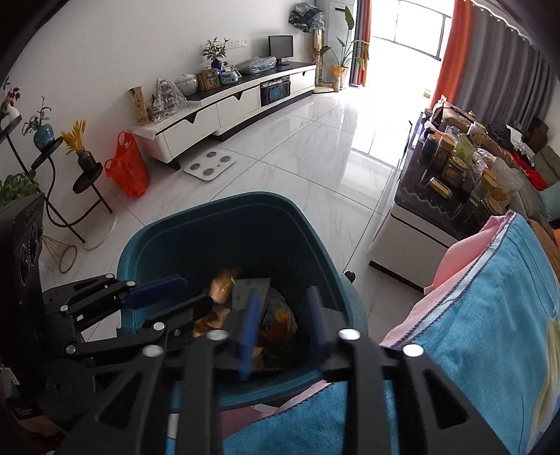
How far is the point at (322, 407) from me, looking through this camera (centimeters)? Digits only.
8.5
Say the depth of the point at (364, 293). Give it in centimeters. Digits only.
82.0
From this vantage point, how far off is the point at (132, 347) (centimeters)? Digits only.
7.9
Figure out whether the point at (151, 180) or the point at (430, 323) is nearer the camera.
point at (430, 323)
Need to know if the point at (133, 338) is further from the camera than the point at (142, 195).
No.
